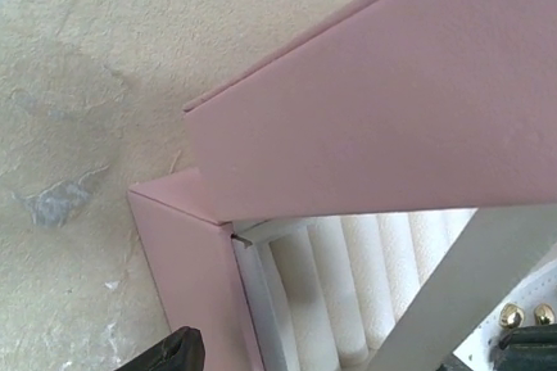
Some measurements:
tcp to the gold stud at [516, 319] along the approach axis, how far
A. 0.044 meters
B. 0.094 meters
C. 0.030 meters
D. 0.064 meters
A
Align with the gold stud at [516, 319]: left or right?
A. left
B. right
B
